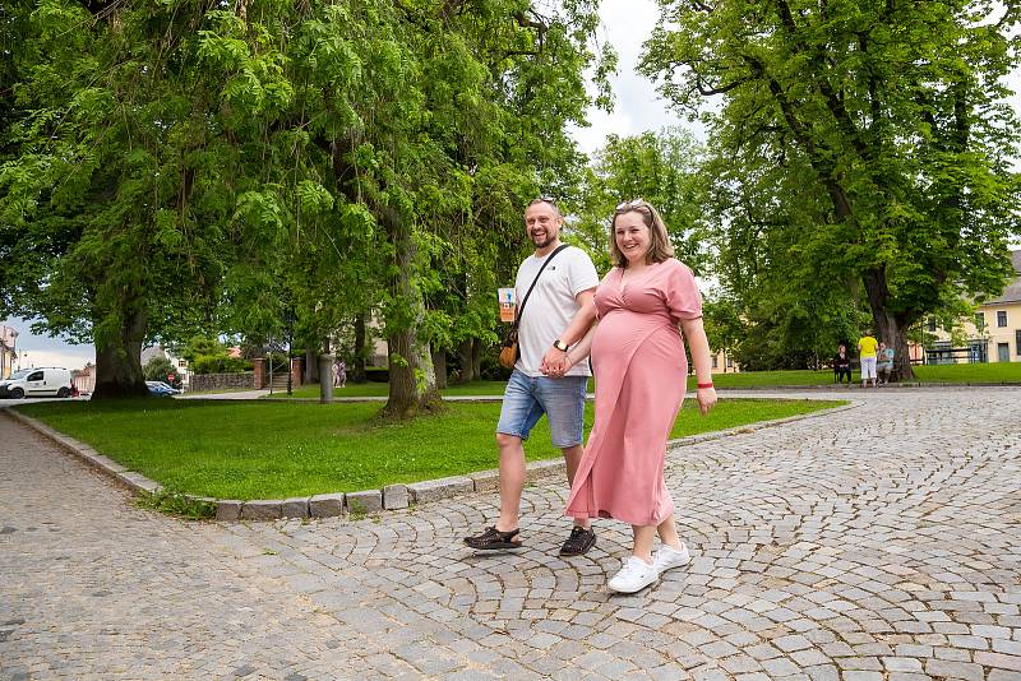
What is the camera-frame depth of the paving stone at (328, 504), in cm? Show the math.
Opposite edges: (308, 507), (344, 504)
Physical span parallel to the image plane ≈ 29.9 cm
Span in the image = √((344 − 308)² + (507 − 504)²) = 36 px
Focal length ≈ 730 px
Distance from the camera = focal length × physical span / span in the image = 730 × 29.9 / 36 = 606.3 cm
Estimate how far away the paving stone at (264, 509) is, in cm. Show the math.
Opposite edges: (241, 510), (281, 510)
Physical span parallel to the image plane ≈ 34.0 cm
Span in the image = 281 − 241 = 40 px
Distance from the camera = focal length × physical span / span in the image = 730 × 34.0 / 40 = 620.5 cm
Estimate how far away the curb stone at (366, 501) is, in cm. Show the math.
Opposite edges: (345, 505), (382, 500)
Physical span parallel to the image plane ≈ 31.1 cm
Span in the image = √((382 − 345)² + (505 − 500)²) = 37 px
Distance from the camera = focal length × physical span / span in the image = 730 × 31.1 / 37 = 613.6 cm
